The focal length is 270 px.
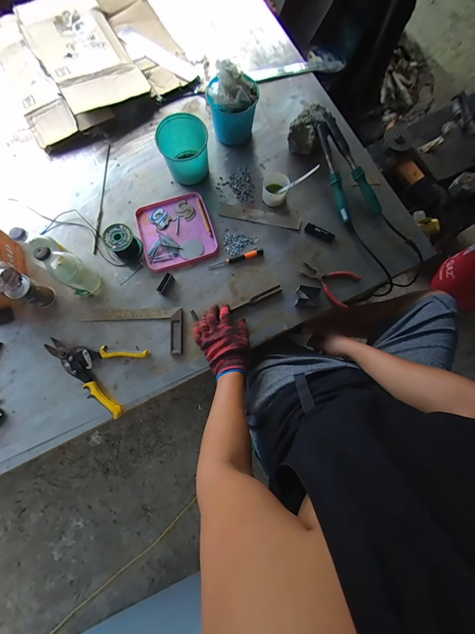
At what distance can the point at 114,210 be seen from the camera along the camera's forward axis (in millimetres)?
714

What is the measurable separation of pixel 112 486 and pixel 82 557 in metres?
0.303

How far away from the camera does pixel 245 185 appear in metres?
0.732

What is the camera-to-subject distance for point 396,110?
179.7cm

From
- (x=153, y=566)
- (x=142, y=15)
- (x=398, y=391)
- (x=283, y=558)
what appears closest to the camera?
(x=283, y=558)

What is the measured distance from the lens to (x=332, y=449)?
0.303 m

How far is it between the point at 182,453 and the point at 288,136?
1.340 metres

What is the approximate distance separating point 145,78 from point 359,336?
99.8 centimetres

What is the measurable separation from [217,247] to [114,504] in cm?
130.3

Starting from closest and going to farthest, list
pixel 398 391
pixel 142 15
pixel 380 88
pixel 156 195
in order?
1. pixel 398 391
2. pixel 156 195
3. pixel 142 15
4. pixel 380 88

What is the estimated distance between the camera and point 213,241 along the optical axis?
2.279 ft

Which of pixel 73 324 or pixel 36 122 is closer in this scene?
pixel 73 324

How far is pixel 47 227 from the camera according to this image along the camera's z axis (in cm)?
70.4

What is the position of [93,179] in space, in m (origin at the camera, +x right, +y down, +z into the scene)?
(-0.395, -0.377, 0.734)

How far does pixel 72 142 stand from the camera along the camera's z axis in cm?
75.4

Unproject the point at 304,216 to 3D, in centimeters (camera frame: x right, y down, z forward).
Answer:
(17.7, -26.7, 71.3)

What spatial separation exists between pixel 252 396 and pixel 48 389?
471 millimetres

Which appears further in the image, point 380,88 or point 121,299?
point 380,88

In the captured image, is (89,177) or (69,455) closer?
(89,177)

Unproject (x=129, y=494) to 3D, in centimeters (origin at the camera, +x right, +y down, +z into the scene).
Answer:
(-50.8, 83.8, 126.4)

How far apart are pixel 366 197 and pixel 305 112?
27.2 cm

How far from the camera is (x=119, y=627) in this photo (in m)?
1.087

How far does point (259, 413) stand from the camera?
566 mm
